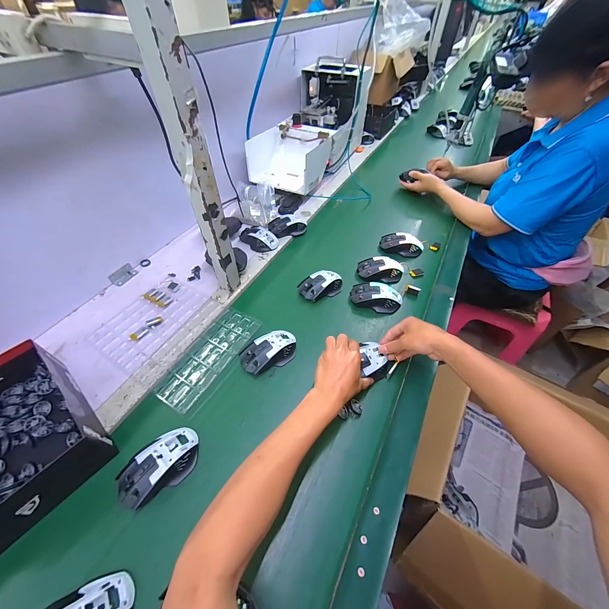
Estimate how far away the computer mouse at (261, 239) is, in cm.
75.9
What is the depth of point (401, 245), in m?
0.732
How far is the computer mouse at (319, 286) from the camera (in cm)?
65.3
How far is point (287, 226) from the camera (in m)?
0.779
